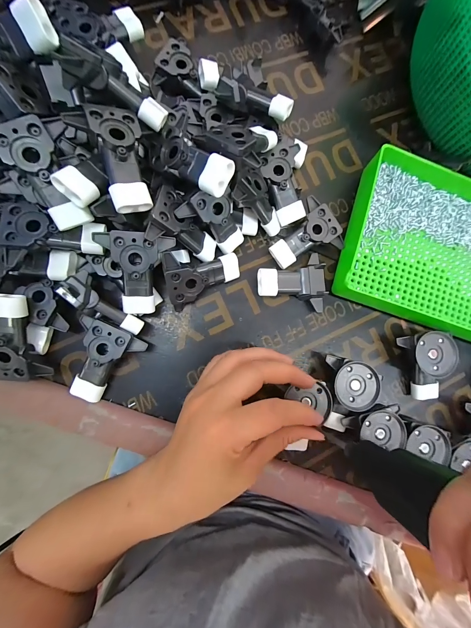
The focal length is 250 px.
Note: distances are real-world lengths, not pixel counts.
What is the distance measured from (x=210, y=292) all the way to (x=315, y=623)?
0.265 meters

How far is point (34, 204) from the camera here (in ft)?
0.607

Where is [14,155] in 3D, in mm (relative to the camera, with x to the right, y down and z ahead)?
(-142, -102, 162)

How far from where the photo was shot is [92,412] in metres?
0.212

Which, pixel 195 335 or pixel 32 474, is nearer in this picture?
pixel 195 335

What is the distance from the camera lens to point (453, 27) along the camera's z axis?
210 mm

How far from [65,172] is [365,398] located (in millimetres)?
291

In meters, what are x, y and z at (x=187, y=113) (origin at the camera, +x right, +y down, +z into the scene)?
(-0.043, -0.182, 0.229)

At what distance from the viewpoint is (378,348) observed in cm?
25.9

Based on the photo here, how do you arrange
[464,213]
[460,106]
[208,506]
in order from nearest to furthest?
1. [208,506]
2. [460,106]
3. [464,213]

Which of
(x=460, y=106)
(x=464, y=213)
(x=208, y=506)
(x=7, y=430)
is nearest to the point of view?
(x=208, y=506)

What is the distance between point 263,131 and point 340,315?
7.19 inches

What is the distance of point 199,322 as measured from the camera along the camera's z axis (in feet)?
0.779

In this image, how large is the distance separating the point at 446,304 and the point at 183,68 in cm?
34.7

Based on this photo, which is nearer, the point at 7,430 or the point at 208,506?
the point at 208,506

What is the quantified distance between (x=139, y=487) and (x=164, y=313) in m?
0.140

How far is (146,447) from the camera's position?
0.215 metres

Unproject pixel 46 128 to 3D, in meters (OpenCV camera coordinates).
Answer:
(-0.127, -0.125, 0.168)

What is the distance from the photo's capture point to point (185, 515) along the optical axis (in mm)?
176

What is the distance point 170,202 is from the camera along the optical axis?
19.1 centimetres

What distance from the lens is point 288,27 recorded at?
283 mm

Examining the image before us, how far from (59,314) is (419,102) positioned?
0.409m

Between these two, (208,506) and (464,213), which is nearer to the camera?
(208,506)
